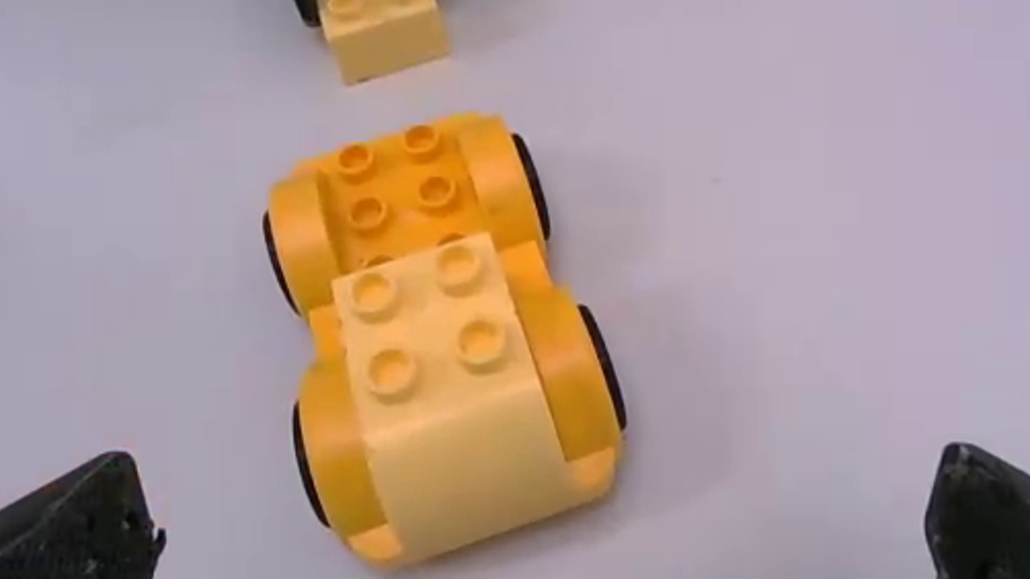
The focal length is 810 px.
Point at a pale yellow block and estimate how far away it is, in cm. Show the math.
Position in the image: (460, 407)
Edge pixels: (407, 258), (498, 531)
Size in the image = √((498 - 407)² + (531 - 258)²) = 288 px
Real size ≈ 5.2 cm
Depth = focal length · real size / size in the image = 810 · 5.2 / 288 = 14.6 cm
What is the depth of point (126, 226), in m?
0.212
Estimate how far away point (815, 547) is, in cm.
15.3
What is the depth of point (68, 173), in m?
0.225
